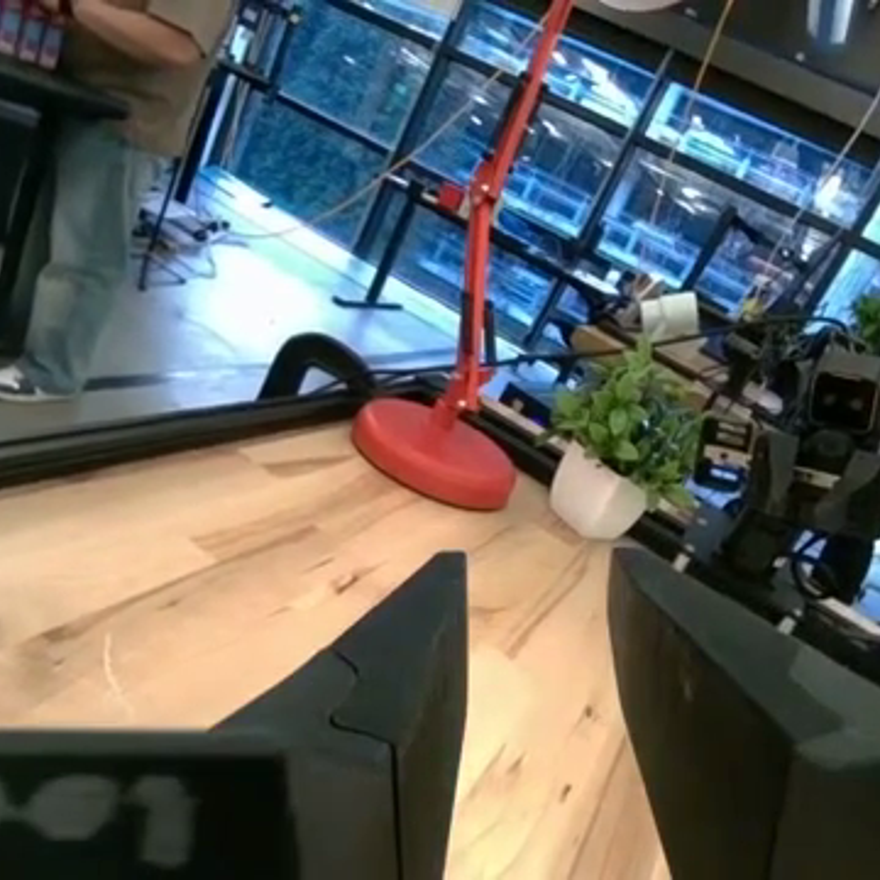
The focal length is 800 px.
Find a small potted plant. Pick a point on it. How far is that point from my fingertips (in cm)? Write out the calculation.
Where the fingertips would meet: pixel (547, 586), depth ≈ 11.0 cm
Small potted plant: pixel (629, 424), depth ≈ 64.9 cm
Forward = object depth - fingertip depth = 64.9 - 11.0 = 53.9 cm
Right of the fingertips ≈ 11.7 cm
Down from the fingertips ≈ -3.9 cm
Total distance = sqrt(forward^2 + right^2 + down^2) = sqrt(53.9^2 + 11.7^2 + (-3.9)^2) = 55.3 cm
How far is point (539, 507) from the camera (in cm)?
72.5
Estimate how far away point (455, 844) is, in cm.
32.3
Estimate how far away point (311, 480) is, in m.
0.564
